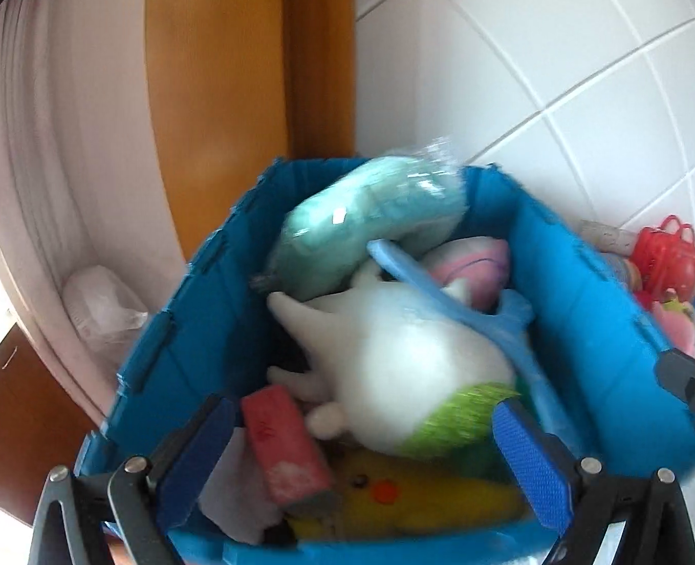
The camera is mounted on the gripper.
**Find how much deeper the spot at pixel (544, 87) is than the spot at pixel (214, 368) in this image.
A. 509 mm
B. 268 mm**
B

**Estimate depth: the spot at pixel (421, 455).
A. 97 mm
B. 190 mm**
B

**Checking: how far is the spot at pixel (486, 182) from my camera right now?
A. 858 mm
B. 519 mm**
B

